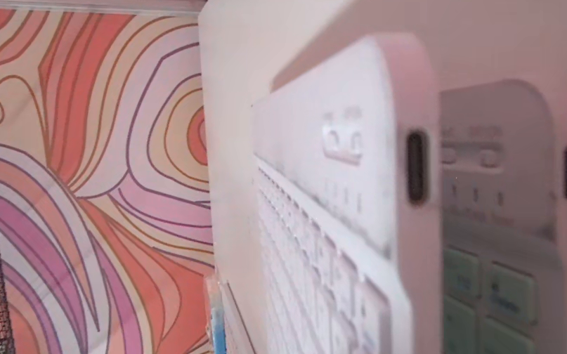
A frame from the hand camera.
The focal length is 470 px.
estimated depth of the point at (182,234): 0.779 metres
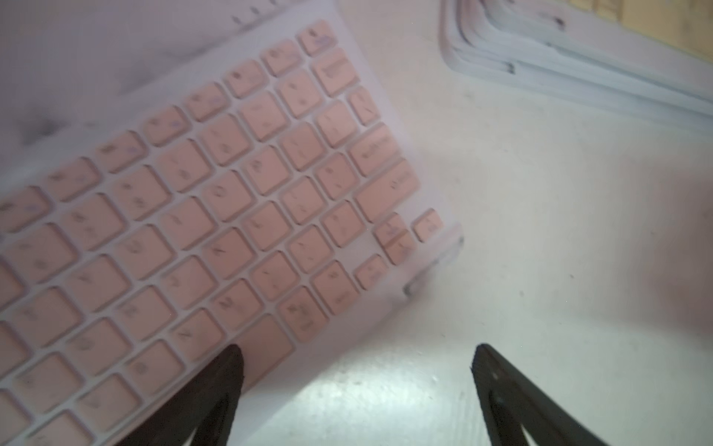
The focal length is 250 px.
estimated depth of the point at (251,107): 0.102 metres
